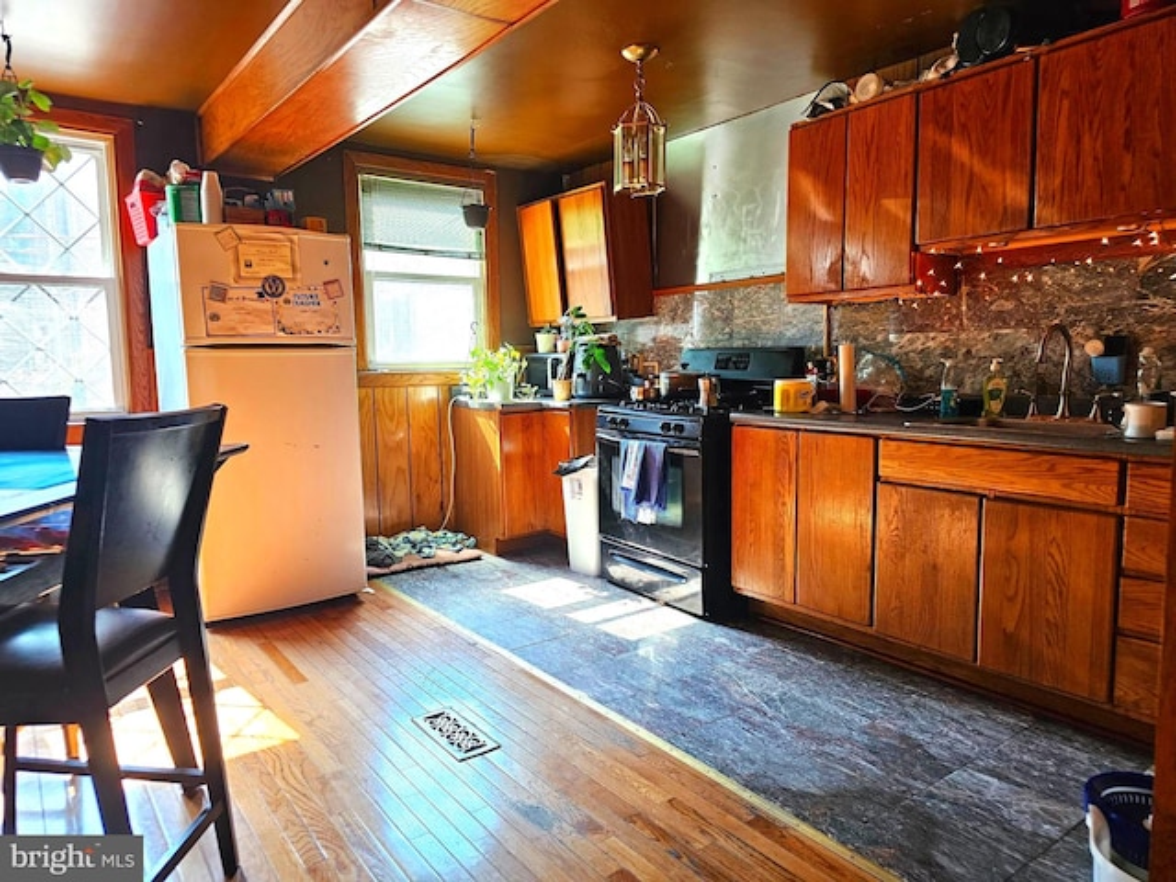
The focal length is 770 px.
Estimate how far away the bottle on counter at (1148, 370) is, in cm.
252.1
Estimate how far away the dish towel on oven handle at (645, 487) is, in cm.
349.8
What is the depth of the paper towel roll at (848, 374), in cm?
316.4
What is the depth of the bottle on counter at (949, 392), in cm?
288.1
